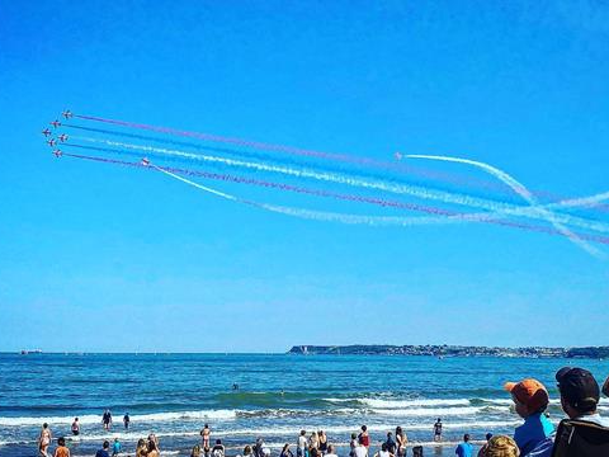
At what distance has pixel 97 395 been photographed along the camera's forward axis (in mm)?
59568

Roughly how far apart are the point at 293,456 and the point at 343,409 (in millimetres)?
23250

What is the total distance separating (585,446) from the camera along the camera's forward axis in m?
2.86

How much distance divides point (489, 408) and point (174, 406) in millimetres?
24264

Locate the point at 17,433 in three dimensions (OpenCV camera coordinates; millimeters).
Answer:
(-15396, 11004, 35500)

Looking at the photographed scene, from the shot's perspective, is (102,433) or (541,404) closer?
(541,404)

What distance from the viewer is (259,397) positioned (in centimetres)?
5836

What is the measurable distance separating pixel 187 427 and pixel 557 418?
2288cm

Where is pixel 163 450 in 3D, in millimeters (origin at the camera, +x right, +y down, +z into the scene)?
(-6318, 9916, 29379)

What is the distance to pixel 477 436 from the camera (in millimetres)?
34658

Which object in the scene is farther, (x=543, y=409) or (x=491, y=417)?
(x=491, y=417)

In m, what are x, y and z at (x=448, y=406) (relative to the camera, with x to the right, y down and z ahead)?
(11.57, 14.34, 51.93)

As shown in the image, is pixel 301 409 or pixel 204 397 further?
pixel 204 397

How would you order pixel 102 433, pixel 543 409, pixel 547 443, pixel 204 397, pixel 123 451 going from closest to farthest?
1. pixel 547 443
2. pixel 543 409
3. pixel 123 451
4. pixel 102 433
5. pixel 204 397

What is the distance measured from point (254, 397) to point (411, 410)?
51.5 ft

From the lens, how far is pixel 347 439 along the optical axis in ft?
108

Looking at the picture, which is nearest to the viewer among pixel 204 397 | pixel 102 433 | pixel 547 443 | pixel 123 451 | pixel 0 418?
pixel 547 443

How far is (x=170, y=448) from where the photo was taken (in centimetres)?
2970

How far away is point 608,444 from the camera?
2.90 m

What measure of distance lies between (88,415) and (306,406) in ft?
53.1

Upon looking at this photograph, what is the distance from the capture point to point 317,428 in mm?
38367

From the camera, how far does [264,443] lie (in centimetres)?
3119

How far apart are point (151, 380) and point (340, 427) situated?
46865 millimetres
